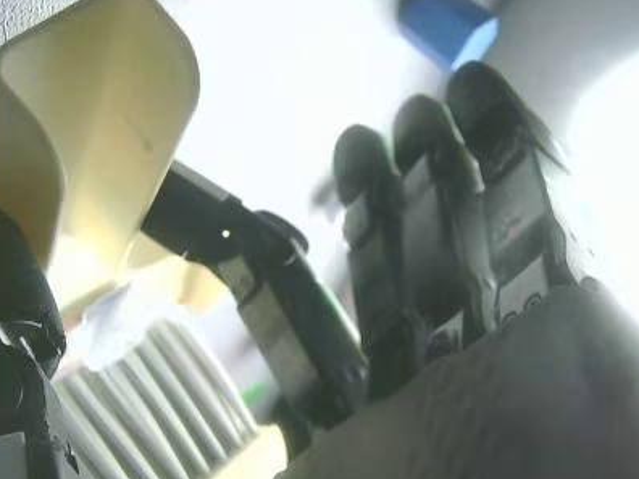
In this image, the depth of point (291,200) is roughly 0.318 meters.
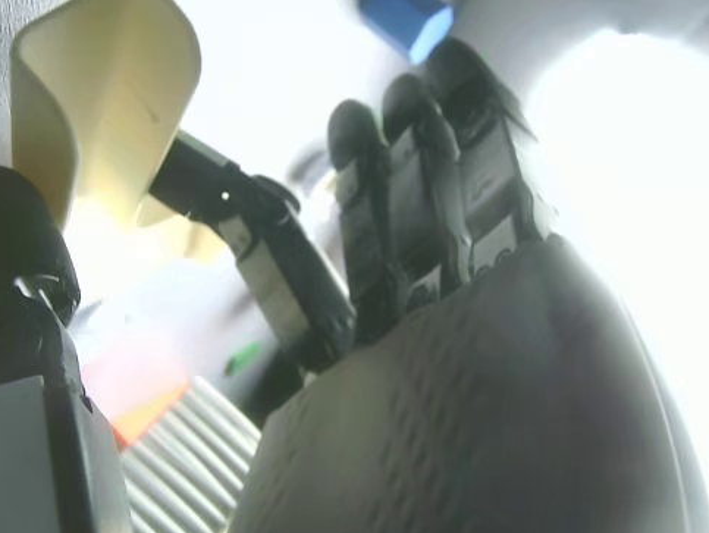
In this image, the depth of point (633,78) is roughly 0.305 meters.
